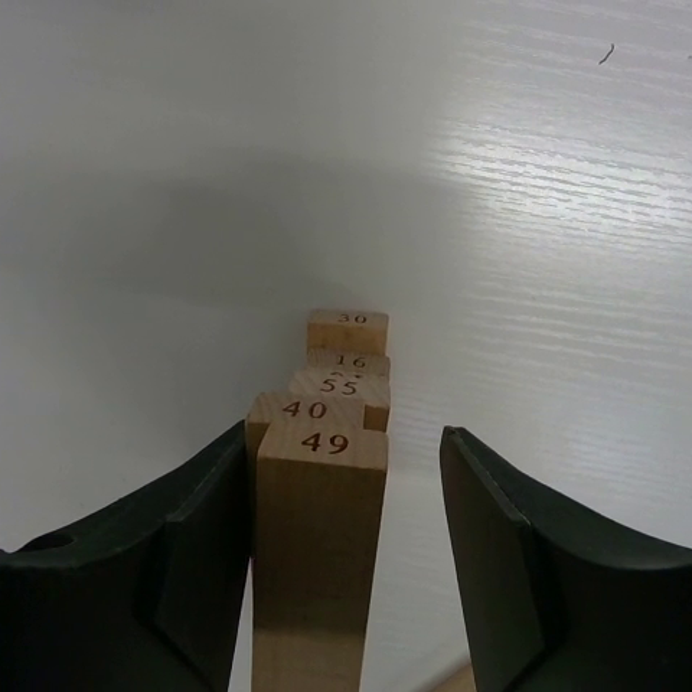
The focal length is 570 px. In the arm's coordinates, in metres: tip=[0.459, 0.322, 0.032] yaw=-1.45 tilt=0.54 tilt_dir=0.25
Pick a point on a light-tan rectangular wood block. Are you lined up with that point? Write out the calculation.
Light-tan rectangular wood block: pixel (336, 330)
Going straight down, the gripper lands at: (347, 435)
Error right in the image ~ -0.006 m
Error up in the image ~ 0.019 m
Image right, in the arm's axes = (cos(yaw), sin(yaw)) = (cos(-1.45), sin(-1.45)) = (0.121, -0.993)
Image up, in the arm's axes = (-sin(yaw), cos(yaw)) = (0.993, 0.121)
Move = error right * image right + error up * image up = -0.006 * (0.121, -0.993) + 0.019 * (0.993, 0.121) = (0.018, 0.008) m
New position = tip + move = (0.459, 0.322) + (0.018, 0.008) = (0.477, 0.330) m
Length of the move = sqrt(0.018**2 + 0.008**2) = 0.01970 m
Lined up (within 0.02 m)? 0.01970 < 0.02, so yes
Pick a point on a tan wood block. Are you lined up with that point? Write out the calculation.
Tan wood block: pixel (313, 381)
Going straight down, the gripper lands at: (347, 435)
Error right in the image ~ -0.008 m
Error up in the image ~ 0.015 m
Image right, in the arm's axes = (cos(yaw), sin(yaw)) = (cos(-1.45), sin(-1.45)) = (0.121, -0.993)
Image up, in the arm's axes = (-sin(yaw), cos(yaw)) = (0.993, 0.121)
Move = error right * image right + error up * image up = -0.008 * (0.121, -0.993) + 0.015 * (0.993, 0.121) = (0.014, 0.010) m
New position = tip + move = (0.459, 0.322) + (0.014, 0.010) = (0.473, 0.332) m
Length of the move = sqrt(0.014**2 + 0.010**2) = 0.017 m
Lined up (within 0.02 m)? 0.017 < 0.02, so yes
